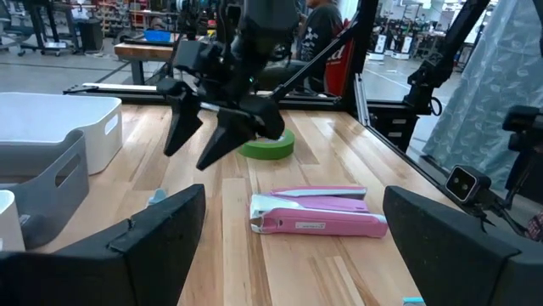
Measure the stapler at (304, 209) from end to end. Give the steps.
True span ≈ 15.3 cm
Edge pixels: (250, 207), (369, 212)
Apparent span = √((369 - 250)² + (212 - 207)²) = 119 px
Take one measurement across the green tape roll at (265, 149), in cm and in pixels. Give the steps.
True span ≈ 9.8 cm
Edge pixels: (246, 156), (294, 140)
Apparent span = √((294 - 246)² + (156 - 140)²) = 51 px
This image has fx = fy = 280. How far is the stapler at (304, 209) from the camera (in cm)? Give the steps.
Depth = focal length × true span / apparent span = 280 × 15.3 / 119 = 36.0 cm
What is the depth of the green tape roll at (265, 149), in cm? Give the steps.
Depth = focal length × true span / apparent span = 280 × 9.8 / 51 = 53.8 cm
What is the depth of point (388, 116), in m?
0.846
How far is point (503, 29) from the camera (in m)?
1.914
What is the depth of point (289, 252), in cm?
31.6
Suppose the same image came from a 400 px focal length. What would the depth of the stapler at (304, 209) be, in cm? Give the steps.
Depth = focal length × true span / apparent span = 400 × 15.3 / 119 = 51.4 cm
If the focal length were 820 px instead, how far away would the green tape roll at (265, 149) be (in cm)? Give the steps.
Depth = focal length × true span / apparent span = 820 × 9.8 / 51 = 157.6 cm
